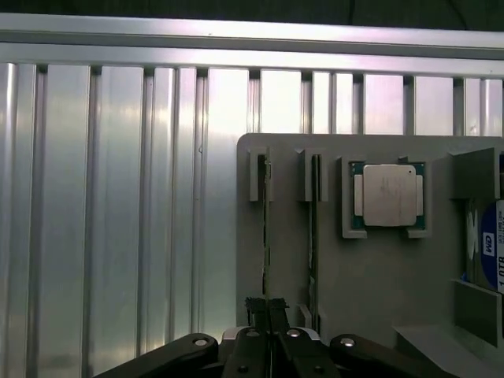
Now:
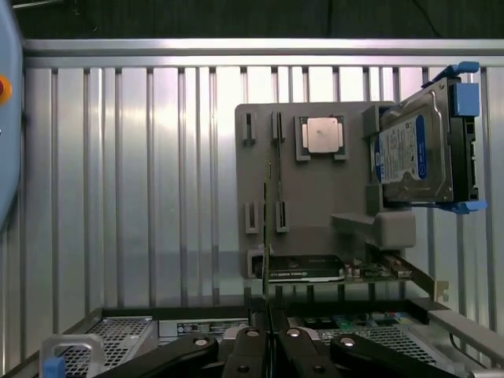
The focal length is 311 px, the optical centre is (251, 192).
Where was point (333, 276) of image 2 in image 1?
out of view
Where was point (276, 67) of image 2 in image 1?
[309, 72]
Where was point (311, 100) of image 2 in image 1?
[367, 130]
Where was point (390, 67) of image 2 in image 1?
[499, 79]
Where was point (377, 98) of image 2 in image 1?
[476, 131]
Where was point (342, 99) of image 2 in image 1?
[418, 130]
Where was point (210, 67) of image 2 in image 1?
[199, 68]
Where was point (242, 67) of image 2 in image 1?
[252, 70]
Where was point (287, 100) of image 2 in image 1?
[325, 128]
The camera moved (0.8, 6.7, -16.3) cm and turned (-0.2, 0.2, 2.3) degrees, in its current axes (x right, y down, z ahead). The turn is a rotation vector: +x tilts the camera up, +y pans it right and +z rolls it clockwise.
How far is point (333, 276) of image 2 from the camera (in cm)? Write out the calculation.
In image 1: out of view, so can't triangulate
Depth by eye: about 31.3 cm
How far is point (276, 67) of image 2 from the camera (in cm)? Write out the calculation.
In image 1: (309, 72)
Lens distortion: small
Corrected for the turn = (309, 72) rotated by (0.2, -0.2, -2.3) degrees = (303, 69)
Disparity in x = 303 - 276 = 27 px
Pixels from centre = 303 - 251 = 52 px
Depth = (focal length * move right - pixels from centre * move ahead) / disparity = (311 * 0.8 - 52 * (-16.3)) / 27 = (248.8 - (-847.6)) / 27 = 1096.4 / 27 = 40.6 cm
